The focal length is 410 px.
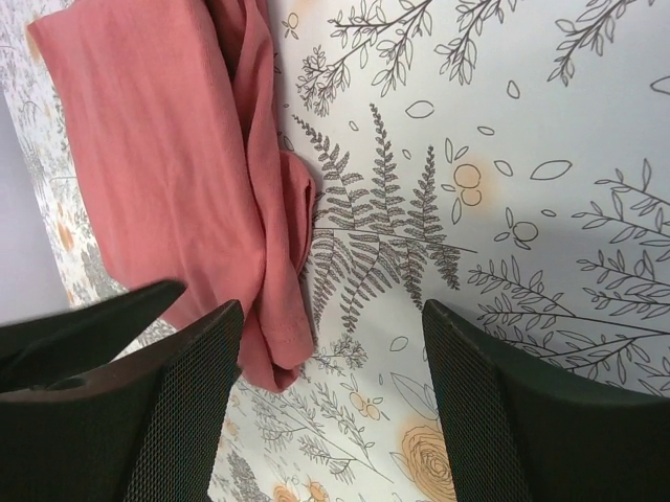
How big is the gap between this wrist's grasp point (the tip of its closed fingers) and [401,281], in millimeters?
30

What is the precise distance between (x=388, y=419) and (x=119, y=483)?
0.139 meters

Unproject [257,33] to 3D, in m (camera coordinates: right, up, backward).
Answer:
(-0.032, 0.089, -0.164)

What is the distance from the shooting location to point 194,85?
0.182 meters

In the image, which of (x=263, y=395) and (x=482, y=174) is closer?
(x=482, y=174)

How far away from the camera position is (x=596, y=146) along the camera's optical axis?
0.333ft

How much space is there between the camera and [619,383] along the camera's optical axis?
4.46 inches

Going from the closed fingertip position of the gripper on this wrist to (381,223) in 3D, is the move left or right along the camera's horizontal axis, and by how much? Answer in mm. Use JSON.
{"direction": "right", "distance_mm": 19}

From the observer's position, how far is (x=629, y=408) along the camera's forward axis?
0.044 metres

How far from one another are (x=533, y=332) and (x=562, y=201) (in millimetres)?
42

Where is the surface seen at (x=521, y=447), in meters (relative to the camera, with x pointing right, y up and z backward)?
(0.032, -0.033, -0.071)

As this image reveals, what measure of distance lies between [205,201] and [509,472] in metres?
0.176

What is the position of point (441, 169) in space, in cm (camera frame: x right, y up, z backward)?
(3.4, 2.8, -13.4)

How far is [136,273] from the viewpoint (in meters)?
0.296

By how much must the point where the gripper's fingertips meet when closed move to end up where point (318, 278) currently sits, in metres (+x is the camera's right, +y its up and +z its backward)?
(-0.006, 0.008, -0.046)

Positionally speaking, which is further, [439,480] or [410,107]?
[439,480]

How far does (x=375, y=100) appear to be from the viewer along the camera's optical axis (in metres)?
0.144

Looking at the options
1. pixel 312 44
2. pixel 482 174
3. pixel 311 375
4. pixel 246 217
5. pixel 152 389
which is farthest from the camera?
pixel 311 375

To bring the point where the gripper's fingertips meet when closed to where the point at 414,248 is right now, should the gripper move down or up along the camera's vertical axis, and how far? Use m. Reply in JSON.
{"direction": "up", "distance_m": 0.022}

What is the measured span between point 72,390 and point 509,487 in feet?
0.264

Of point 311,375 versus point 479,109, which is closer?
point 479,109

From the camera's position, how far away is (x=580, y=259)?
111 millimetres

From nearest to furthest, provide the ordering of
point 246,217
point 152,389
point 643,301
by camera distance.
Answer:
point 152,389 → point 643,301 → point 246,217

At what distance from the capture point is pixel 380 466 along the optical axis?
0.667 ft

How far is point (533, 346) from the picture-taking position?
0.421ft

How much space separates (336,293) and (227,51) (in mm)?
118

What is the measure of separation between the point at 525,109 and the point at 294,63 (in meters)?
0.096
